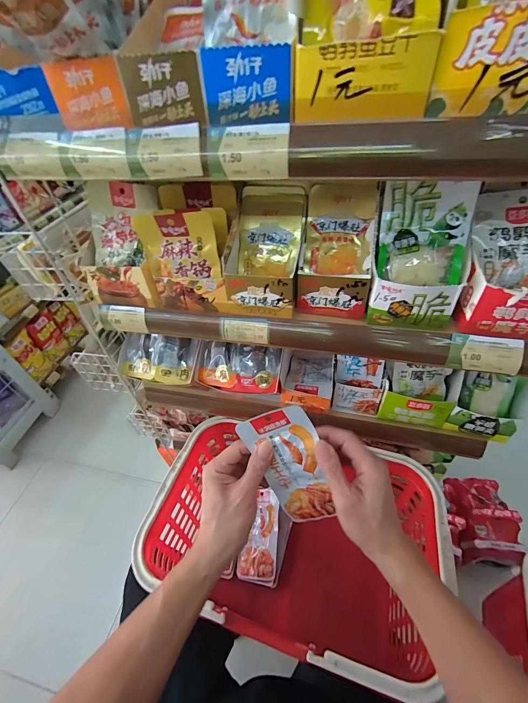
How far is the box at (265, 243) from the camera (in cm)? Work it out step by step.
Opposite edges: (271, 184), (253, 316)
Physical size ≈ 16.9 cm
Size in the image = √((271 − 253)² + (316 − 184)²) = 133 px
Focal length ≈ 310 px
Depth = focal length × physical size ÷ size in the image = 310 × 16.9 ÷ 133 = 39.4 cm
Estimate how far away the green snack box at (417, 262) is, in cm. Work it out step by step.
Opposite edges: (433, 180), (412, 325)
Physical size ≈ 16.1 cm
Size in the image = √((433 − 412)² + (325 − 180)²) = 147 px
Depth = focal length × physical size ÷ size in the image = 310 × 16.1 ÷ 147 = 34.0 cm
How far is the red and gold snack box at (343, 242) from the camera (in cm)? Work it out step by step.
Opposite edges: (346, 181), (332, 318)
Physical size ≈ 16.9 cm
Size in the image = √((346 − 332)² + (318 − 181)²) = 138 px
Depth = focal length × physical size ÷ size in the image = 310 × 16.9 ÷ 138 = 38.0 cm
